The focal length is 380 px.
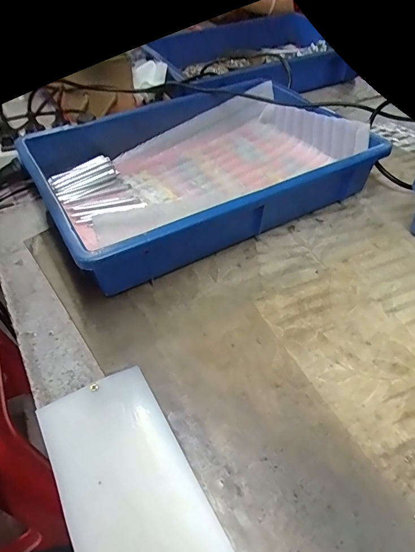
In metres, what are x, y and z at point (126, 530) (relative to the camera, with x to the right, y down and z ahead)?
(-0.056, 0.177, 0.265)

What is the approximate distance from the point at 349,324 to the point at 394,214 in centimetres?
20.2

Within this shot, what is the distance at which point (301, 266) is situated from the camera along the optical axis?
448 mm

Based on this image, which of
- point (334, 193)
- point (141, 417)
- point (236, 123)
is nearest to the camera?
point (141, 417)

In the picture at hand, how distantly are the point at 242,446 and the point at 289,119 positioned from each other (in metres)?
0.489

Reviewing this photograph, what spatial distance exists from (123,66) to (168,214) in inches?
16.72

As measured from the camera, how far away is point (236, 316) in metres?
0.401

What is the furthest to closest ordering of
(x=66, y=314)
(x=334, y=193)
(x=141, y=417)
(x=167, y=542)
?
1. (x=334, y=193)
2. (x=66, y=314)
3. (x=141, y=417)
4. (x=167, y=542)

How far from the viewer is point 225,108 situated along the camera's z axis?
1.994 feet

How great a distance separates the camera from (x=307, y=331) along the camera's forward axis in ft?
1.283

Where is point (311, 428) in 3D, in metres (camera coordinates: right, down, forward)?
(0.089, 0.130, 0.324)

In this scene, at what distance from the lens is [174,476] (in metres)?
0.291

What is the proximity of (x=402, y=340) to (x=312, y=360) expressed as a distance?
3.80 inches

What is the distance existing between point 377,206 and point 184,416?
1.264ft

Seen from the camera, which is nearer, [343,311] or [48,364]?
[48,364]

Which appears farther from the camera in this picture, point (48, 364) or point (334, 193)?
point (334, 193)

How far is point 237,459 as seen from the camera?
1.002 feet

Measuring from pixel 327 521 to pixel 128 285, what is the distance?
0.275 metres

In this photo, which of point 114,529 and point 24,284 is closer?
point 114,529

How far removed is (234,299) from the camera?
0.416m

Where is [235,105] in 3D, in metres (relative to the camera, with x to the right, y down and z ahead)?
(0.045, -0.274, 0.613)

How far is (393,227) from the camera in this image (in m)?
0.493

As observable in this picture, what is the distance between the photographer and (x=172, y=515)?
27.2cm
